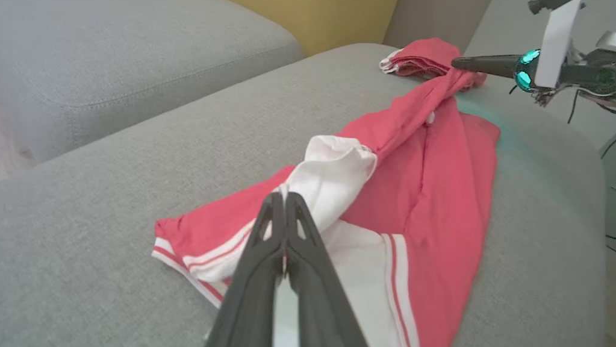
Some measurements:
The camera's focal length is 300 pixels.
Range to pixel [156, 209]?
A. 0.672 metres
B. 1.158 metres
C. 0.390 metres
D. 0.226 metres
D.
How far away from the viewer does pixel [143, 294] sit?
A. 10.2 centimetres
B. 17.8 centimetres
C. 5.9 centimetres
B.
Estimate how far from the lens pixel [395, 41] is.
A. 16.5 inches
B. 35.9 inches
B.
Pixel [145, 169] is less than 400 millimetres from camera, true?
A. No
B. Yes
B.
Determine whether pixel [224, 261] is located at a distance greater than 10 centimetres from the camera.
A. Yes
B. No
A.
